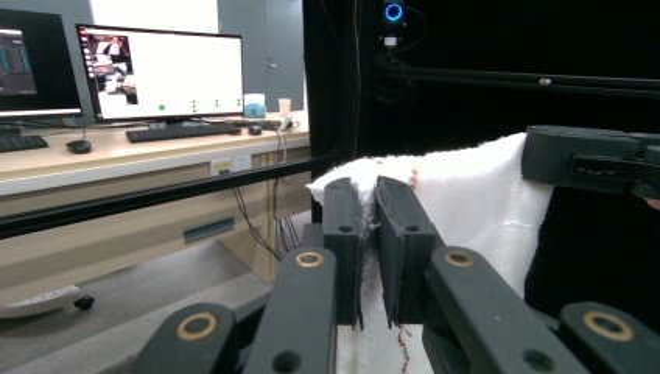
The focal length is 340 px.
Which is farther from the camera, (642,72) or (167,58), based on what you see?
(167,58)

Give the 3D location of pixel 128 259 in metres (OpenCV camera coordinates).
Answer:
(-0.735, 0.262, 1.220)

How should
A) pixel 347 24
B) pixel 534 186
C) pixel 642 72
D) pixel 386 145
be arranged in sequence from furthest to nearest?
pixel 386 145
pixel 347 24
pixel 642 72
pixel 534 186

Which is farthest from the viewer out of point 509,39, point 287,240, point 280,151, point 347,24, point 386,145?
point 287,240

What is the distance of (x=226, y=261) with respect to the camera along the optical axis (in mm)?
1827

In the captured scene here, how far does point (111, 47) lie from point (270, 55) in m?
3.619

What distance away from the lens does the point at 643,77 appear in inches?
29.78

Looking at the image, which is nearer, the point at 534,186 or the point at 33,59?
the point at 534,186

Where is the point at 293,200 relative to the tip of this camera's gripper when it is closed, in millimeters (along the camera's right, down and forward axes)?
(-183, 53, 1468)

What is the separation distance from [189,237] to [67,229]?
0.393m

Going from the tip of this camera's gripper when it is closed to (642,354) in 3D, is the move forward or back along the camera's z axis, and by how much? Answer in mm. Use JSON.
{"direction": "back", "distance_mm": 68}

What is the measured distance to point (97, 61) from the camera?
1.258 metres

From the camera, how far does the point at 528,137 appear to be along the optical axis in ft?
0.533

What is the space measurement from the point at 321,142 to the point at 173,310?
979 millimetres

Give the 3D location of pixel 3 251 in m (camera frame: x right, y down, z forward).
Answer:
(-0.958, 0.188, 0.985)

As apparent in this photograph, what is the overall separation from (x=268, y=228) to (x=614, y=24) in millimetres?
1341

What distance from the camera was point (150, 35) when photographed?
1.321 m

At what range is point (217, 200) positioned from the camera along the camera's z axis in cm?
136.9

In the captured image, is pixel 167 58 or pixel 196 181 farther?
pixel 167 58

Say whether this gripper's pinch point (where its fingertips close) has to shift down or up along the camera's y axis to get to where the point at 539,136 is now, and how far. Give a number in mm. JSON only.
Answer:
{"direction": "up", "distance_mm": 31}

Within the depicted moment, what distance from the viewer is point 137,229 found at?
121.0 cm

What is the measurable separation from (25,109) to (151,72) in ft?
1.454

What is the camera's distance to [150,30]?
4.331 feet

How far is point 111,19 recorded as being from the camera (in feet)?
9.947

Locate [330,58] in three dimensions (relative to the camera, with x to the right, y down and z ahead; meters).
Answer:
(0.001, -0.450, 1.178)

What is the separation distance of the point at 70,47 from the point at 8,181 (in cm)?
59.4

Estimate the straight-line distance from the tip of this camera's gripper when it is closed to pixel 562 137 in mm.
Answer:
106
